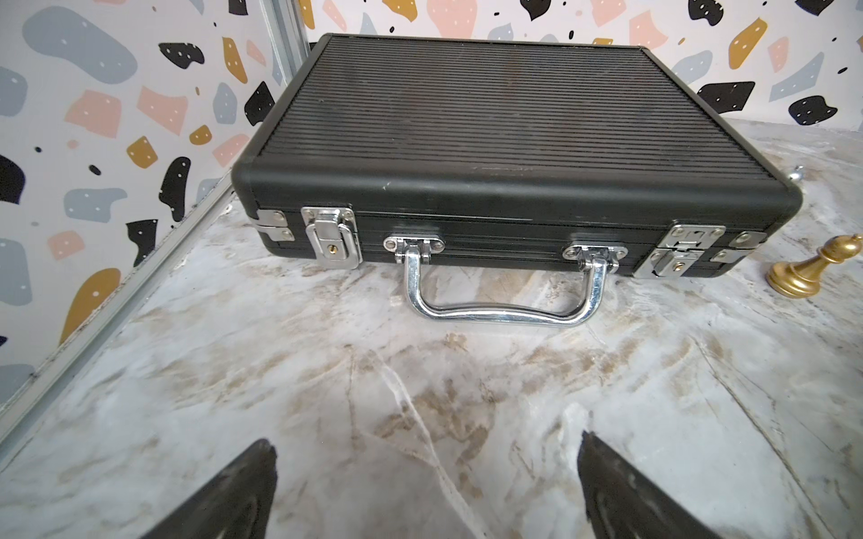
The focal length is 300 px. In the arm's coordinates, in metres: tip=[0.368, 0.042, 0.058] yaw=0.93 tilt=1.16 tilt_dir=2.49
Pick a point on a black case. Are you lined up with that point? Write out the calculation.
Black case: pixel (505, 116)
Where the gripper would land if lowered straight down: (423, 480)
Offset right in the picture ≈ 0.050 m
Offset up in the picture ≈ 0.176 m
Picture right, in the arm's axes = (cos(yaw), sin(yaw)) = (cos(0.93), sin(0.93)) = (0.598, 0.802)
Picture up, in the arm's axes = (-sin(yaw), cos(yaw)) = (-0.802, 0.598)
Move = offset right × picture right + offset up × picture up = 0.050 × (0.598, 0.802) + 0.176 × (-0.802, 0.598) = (-0.111, 0.145) m
New position = tip + move = (0.368, 0.042) + (-0.111, 0.145) = (0.257, 0.187) m
Distance to move = √((-0.111)² + 0.145²) = 0.183 m
Lined up (within 0.02 m)? 0.183 ≥ 0.02, so no
